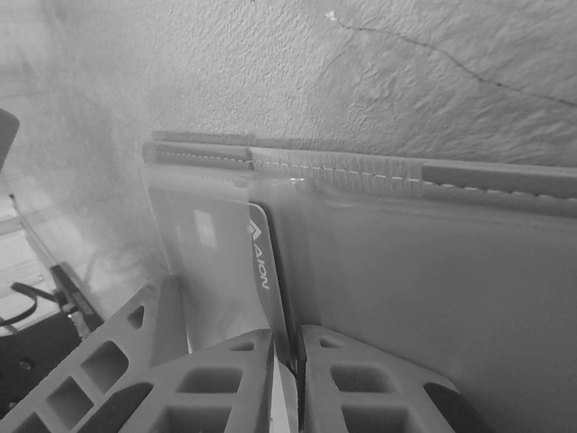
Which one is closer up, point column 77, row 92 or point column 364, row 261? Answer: Point column 364, row 261.
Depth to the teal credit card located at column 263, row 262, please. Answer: About 8.6 cm.
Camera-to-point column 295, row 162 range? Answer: About 7.7 cm.
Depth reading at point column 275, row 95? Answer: About 7.7 cm.
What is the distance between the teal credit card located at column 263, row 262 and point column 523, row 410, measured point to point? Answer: About 5.7 cm.
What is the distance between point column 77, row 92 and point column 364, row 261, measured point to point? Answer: About 16.4 cm.
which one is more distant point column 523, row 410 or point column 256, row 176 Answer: Point column 256, row 176.
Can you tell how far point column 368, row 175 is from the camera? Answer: About 6.5 cm.
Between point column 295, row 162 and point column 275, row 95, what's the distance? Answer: About 1.5 cm.
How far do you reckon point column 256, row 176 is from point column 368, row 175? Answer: About 2.8 cm.
